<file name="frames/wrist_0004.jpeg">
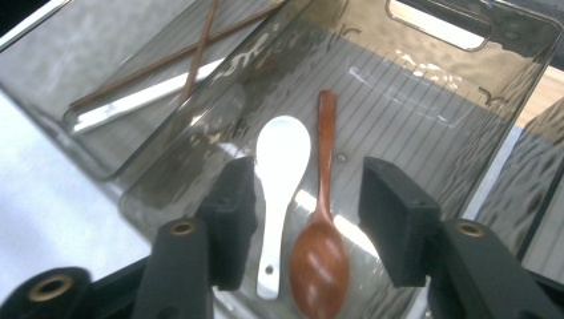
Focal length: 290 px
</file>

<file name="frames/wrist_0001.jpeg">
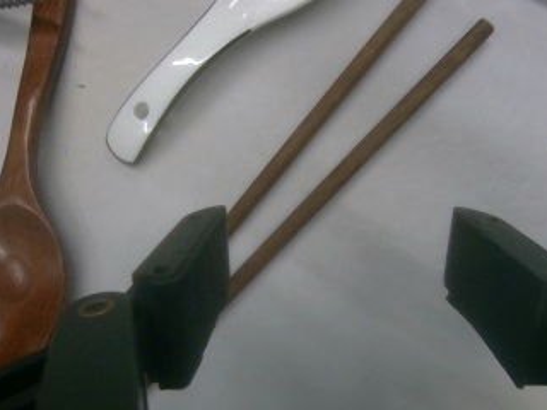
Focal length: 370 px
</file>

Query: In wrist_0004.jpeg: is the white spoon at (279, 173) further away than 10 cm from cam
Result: Yes
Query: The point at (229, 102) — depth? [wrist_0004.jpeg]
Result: 21.1 cm
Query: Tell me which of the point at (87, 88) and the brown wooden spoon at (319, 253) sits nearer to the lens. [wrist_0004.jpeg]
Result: The brown wooden spoon at (319, 253)
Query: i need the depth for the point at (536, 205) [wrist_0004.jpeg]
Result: 14.8 cm
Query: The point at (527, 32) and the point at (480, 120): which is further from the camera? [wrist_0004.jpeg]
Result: The point at (480, 120)
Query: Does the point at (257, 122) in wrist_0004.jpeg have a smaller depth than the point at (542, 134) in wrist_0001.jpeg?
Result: No
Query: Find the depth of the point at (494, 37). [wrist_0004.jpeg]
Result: 21.9 cm
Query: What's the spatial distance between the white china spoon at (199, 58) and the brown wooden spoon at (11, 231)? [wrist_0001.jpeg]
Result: 8.9 cm
